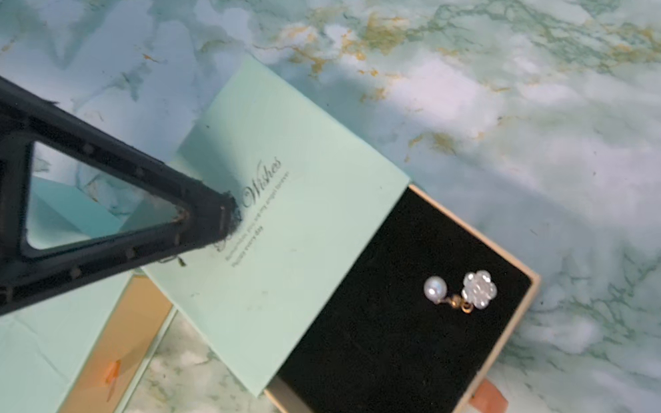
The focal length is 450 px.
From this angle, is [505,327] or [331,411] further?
[331,411]

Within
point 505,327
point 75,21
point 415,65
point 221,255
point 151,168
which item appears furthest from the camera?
point 75,21

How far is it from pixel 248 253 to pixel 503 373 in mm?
107

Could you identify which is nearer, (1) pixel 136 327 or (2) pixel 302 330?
(2) pixel 302 330

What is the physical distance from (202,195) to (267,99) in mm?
45

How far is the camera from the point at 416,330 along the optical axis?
157 millimetres

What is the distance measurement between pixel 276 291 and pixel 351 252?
0.103 feet

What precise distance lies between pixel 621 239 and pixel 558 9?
3.89 inches

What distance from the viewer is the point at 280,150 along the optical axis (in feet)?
0.60

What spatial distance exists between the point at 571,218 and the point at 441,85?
0.259 feet

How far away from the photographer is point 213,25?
0.838 feet

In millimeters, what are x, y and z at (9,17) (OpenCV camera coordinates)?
(-192, -108, 319)

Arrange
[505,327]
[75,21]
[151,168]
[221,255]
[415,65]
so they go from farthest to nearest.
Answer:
[75,21], [415,65], [221,255], [151,168], [505,327]

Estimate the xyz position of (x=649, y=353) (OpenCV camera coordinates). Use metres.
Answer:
(0.116, 0.050, 0.144)

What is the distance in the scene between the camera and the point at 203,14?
260 millimetres

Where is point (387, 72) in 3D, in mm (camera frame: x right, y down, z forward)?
(29, -59, 210)

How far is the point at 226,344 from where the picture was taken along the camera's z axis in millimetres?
173

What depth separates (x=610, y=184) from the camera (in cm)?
16.1

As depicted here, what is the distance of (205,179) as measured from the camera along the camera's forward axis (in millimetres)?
193

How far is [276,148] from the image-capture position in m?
0.18

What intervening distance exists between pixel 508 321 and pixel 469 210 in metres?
0.05

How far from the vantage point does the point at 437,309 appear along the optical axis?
154 millimetres
